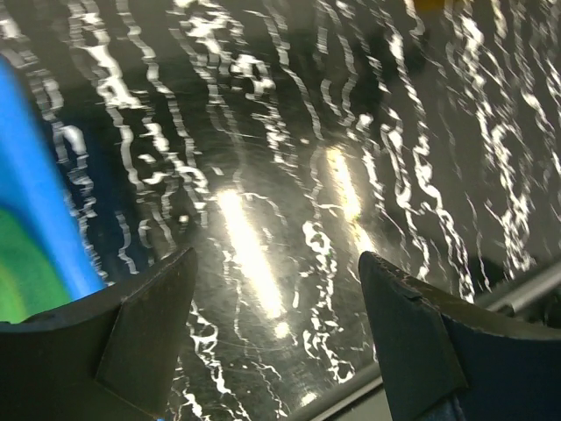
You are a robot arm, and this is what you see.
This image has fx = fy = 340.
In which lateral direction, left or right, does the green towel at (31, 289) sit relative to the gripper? I'd say left.
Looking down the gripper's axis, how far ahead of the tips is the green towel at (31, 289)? 0.050 m ahead.
